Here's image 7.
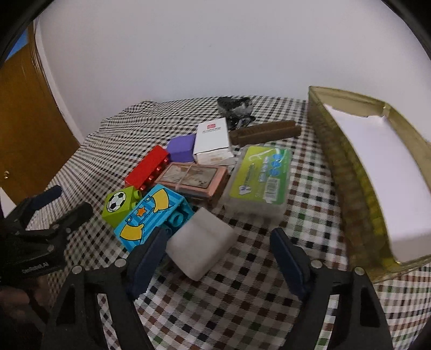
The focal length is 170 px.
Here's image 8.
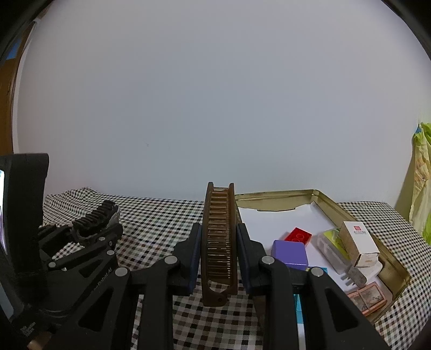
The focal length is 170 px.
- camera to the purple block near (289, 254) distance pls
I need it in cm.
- Approx. 14.6 centimeters
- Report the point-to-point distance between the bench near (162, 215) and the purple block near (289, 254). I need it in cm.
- Approx. 25.8 centimeters
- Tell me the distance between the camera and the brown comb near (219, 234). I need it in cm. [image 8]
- Approx. 10.2 centimeters
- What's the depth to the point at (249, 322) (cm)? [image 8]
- Approx. 12.5 centimeters
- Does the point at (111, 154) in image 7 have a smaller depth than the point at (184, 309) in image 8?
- No
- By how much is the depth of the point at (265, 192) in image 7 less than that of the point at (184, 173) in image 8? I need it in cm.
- 25.5 centimeters
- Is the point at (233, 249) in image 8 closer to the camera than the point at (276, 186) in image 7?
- Yes
